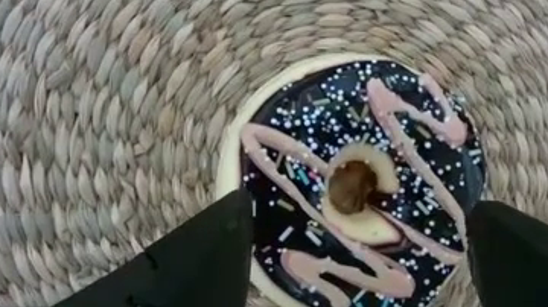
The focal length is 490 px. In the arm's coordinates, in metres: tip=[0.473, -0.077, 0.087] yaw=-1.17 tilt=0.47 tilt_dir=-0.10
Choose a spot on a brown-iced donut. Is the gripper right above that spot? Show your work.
Brown-iced donut: at (353, 186)
Where the gripper would land: (330, 202)
Gap right in the image ~ 0.011 m
Gap up in the image ~ 0.004 m
Image right, in the arm's axes = (cos(yaw), sin(yaw)) = (cos(-1.17), sin(-1.17)) = (0.390, -0.921)
Image up, in the arm's axes = (-sin(yaw), cos(yaw)) = (0.921, 0.390)
Move = gap right * image right + gap up * image up = 0.011 * (0.390, -0.921) + 0.004 * (0.921, 0.390) = (0.008, -0.009) m
Target = tip + move = (0.473, -0.077) + (0.008, -0.009) = (0.481, -0.086) m
Distance to move = sqrt(0.008**2 + (-0.009)**2) = 0.012 m
Lined up (within 0.02 m)? 0.012 < 0.02, so yes
